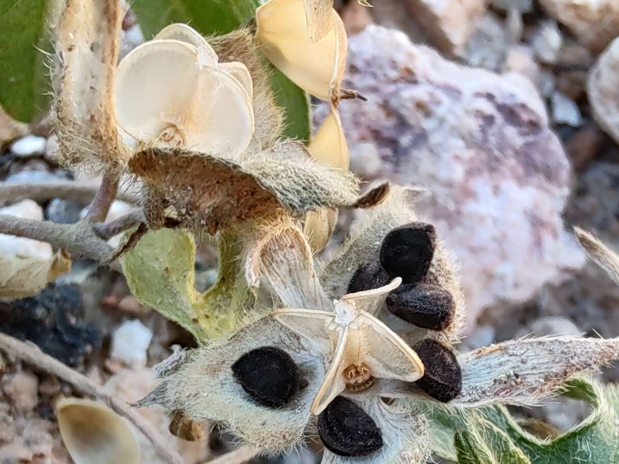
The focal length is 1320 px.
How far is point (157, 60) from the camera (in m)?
0.07
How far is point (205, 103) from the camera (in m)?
0.07
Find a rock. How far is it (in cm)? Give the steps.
Location: (466, 162)
Opposite edges: (363, 32), (556, 279)
Apparent size = sqrt((556 - 363)**2 + (279 - 32)**2) = 313 px
True size ~ 2.6 cm
Depth = focal length * true size / apparent size = 1320 * 2.6 / 313 = 11.0 cm
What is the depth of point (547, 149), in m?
0.11
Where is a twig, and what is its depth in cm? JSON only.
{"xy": [146, 431], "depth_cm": 9.2}
